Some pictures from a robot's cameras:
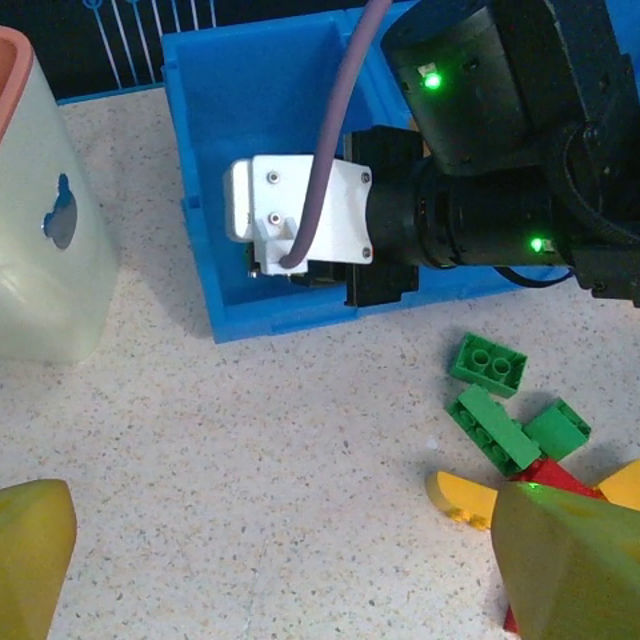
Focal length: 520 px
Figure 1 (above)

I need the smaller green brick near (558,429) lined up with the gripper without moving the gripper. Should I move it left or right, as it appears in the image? Left
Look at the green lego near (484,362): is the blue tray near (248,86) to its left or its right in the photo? Left
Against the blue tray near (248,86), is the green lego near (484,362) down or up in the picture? Down
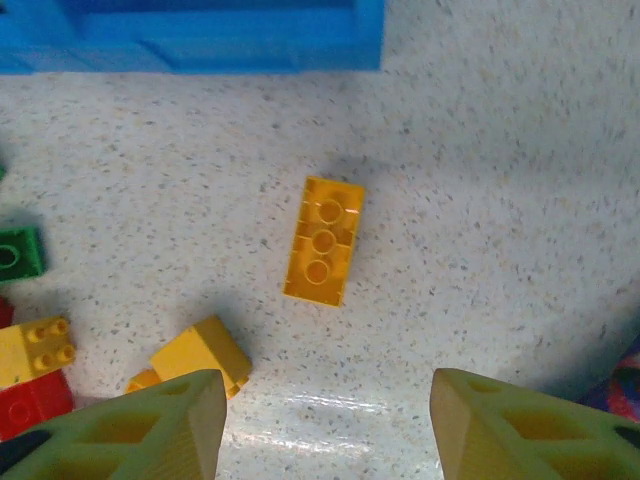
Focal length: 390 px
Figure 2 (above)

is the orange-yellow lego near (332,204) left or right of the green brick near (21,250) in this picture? Right
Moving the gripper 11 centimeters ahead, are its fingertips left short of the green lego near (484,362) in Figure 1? Yes
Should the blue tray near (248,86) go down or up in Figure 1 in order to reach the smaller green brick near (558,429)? Down
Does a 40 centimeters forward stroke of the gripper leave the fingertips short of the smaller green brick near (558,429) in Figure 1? No
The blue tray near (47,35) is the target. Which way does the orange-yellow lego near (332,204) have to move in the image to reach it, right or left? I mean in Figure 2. Left
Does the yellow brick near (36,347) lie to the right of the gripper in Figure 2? No
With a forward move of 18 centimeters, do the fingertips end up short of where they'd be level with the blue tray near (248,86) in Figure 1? Yes
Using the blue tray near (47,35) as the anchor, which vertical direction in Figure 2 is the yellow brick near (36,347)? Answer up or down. Down
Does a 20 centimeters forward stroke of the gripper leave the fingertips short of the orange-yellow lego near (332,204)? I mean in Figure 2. No
